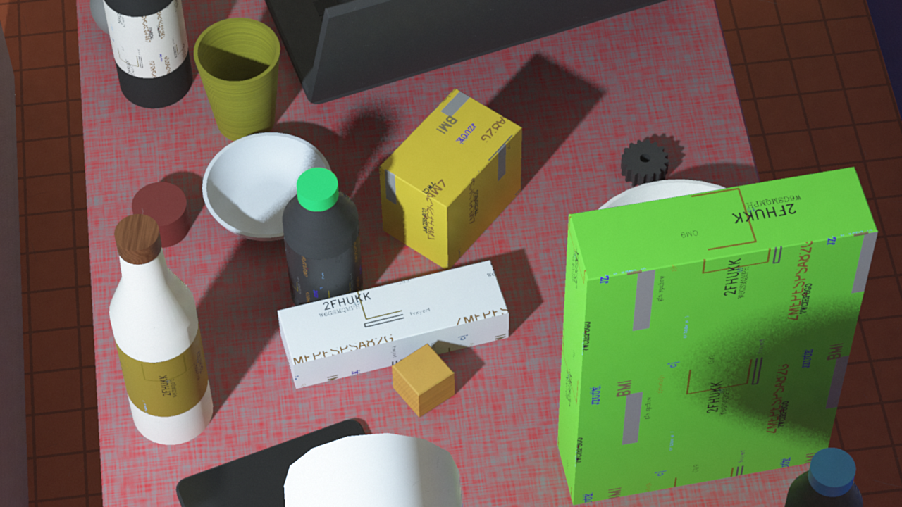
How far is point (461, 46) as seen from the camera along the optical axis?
6.462ft

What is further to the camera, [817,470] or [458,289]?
[458,289]

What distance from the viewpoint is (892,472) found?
8.418ft

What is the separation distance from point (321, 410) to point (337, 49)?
0.904ft

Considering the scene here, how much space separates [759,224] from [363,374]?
40.2 centimetres

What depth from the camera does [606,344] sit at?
1599 millimetres

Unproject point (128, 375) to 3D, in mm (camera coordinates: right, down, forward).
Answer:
(-230, 87, 1743)

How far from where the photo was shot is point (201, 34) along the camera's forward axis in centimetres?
191.5

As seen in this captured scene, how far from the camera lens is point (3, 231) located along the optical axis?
2.606 m

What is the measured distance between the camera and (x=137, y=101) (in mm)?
1983

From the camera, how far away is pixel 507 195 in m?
1.912

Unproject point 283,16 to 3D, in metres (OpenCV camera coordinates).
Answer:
(-0.139, -0.197, 2.024)

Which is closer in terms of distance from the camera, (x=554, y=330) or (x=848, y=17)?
(x=554, y=330)

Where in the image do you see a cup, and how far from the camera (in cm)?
(239, 74), 196.7 cm

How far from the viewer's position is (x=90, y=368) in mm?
2650

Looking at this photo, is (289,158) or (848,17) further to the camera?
(848,17)

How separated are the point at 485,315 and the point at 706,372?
22.9 cm

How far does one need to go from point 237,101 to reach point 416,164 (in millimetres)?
163

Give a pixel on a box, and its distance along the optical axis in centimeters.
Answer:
(451, 179), 183.6 centimeters
